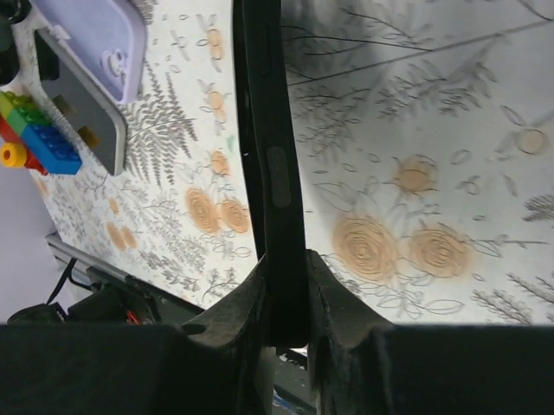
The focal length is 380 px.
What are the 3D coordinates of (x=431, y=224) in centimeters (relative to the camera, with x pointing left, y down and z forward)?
(-7.1, 0.8, 16.9)

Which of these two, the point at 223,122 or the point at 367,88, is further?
the point at 223,122

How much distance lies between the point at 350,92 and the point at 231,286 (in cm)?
20.6

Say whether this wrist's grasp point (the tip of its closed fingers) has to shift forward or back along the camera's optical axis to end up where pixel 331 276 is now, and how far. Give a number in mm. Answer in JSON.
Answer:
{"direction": "back", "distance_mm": 38}

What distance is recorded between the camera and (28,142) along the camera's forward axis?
1.396 feet

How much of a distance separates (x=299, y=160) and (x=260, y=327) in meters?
0.14

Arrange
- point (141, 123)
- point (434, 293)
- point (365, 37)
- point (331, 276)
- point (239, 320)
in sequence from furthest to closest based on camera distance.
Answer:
point (141, 123)
point (434, 293)
point (365, 37)
point (331, 276)
point (239, 320)

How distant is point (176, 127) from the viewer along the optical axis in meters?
0.28

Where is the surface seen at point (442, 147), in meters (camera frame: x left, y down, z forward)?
(-0.068, -0.025, 0.151)

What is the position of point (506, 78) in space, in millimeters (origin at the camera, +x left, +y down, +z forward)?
(-80, -45, 127)

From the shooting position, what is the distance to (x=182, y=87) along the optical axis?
0.831ft

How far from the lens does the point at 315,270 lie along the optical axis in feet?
0.38

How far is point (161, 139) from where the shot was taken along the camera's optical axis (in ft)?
0.98

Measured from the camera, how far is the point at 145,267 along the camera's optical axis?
437mm

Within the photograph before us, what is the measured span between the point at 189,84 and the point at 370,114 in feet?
0.44

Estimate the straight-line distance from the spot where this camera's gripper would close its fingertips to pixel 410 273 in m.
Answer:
0.07

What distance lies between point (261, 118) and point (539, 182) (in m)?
0.10

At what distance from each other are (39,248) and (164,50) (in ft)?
2.12

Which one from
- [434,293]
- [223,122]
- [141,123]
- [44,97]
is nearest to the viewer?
[434,293]

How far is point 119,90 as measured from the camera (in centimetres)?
30.2

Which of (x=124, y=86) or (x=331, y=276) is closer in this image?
(x=331, y=276)

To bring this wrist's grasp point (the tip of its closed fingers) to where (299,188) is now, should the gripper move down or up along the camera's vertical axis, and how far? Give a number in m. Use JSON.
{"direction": "up", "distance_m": 0.026}

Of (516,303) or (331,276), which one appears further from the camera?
(516,303)

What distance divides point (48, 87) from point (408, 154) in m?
0.38

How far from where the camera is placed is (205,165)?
0.892 ft

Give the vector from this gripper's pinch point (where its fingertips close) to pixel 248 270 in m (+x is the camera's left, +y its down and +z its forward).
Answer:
(0.028, 0.029, 0.143)

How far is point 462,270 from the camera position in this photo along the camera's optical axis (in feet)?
0.55
